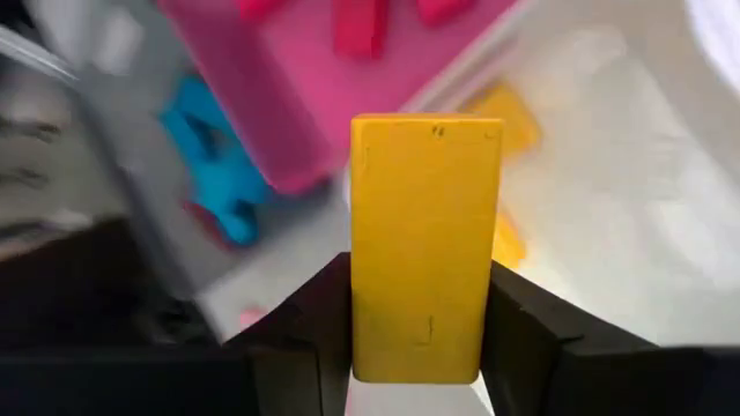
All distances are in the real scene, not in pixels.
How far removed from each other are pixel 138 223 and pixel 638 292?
493 mm

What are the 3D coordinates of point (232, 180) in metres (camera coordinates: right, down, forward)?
(-0.112, -0.023, 0.308)

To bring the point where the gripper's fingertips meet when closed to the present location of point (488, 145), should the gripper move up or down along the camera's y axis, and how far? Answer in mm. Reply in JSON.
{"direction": "up", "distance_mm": 31}

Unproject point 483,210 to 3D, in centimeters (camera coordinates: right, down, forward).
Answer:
(2.3, 0.1, 7.6)

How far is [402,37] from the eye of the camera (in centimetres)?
22.6

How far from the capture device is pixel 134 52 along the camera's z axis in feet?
1.246

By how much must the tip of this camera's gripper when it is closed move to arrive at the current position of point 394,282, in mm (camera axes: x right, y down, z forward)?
(-5, -2, -28)

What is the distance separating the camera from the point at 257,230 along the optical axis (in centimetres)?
33.7

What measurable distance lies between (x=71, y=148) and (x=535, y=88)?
1.973 ft

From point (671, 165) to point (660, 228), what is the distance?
0.031 meters

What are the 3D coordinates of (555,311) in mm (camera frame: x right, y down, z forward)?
(36, 20, 71)

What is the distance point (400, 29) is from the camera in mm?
226

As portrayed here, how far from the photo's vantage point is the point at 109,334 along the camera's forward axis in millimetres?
392

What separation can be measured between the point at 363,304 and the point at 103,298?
1.446ft

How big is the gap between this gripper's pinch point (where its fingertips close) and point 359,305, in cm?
3.0

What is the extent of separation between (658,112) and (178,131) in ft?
1.108

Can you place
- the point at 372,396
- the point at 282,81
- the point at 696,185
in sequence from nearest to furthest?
the point at 696,185 → the point at 282,81 → the point at 372,396

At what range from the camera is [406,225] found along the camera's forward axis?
7.8cm

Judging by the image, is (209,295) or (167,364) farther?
(209,295)

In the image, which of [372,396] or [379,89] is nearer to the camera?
[379,89]

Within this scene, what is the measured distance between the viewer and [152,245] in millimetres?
445

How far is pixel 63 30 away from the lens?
0.442 m

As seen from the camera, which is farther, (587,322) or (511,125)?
(511,125)

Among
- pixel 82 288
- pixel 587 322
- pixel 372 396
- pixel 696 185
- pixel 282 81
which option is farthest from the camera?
pixel 82 288

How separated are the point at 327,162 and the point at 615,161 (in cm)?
17.6

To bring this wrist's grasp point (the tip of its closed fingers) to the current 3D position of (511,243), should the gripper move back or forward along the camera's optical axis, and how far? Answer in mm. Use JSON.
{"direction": "forward", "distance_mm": 92}

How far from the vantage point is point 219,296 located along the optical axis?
16.38 inches
